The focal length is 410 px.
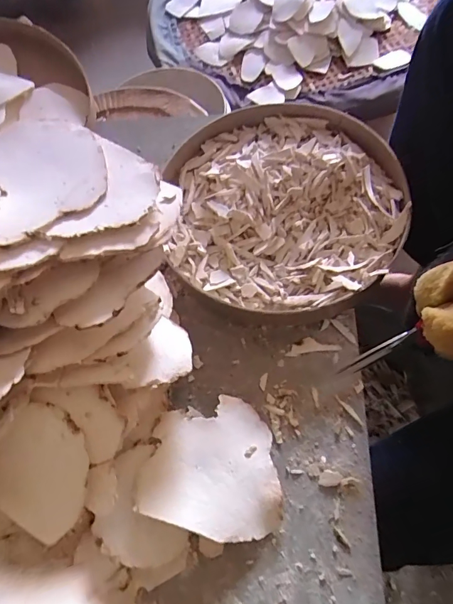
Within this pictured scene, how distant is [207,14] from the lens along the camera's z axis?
1032 millimetres

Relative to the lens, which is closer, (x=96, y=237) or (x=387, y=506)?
(x=96, y=237)

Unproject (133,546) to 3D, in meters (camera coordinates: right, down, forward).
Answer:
(-0.083, 0.219, 0.369)

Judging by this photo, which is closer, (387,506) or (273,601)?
(273,601)

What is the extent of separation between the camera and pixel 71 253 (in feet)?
1.092

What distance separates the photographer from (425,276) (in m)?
0.372

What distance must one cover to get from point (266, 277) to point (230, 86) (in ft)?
2.175

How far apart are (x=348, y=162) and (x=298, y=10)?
2.133 feet

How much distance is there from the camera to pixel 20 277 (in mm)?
321

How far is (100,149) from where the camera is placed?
388mm

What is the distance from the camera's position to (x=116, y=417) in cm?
35.6

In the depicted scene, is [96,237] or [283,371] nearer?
[96,237]

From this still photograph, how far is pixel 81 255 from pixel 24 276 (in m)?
0.046

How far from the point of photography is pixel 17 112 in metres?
0.568

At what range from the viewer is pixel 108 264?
36.9 cm

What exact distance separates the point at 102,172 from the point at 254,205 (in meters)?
0.200

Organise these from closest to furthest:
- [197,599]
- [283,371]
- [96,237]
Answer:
1. [96,237]
2. [197,599]
3. [283,371]

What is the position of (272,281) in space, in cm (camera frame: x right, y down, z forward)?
(5.5, -2.4, 48.8)

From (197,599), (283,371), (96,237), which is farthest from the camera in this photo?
(283,371)

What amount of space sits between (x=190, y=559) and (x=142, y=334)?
0.220m

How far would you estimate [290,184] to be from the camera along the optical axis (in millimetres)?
509

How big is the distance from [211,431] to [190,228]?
9.92 inches

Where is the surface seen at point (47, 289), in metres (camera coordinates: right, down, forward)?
(-0.147, -0.010, 0.341)
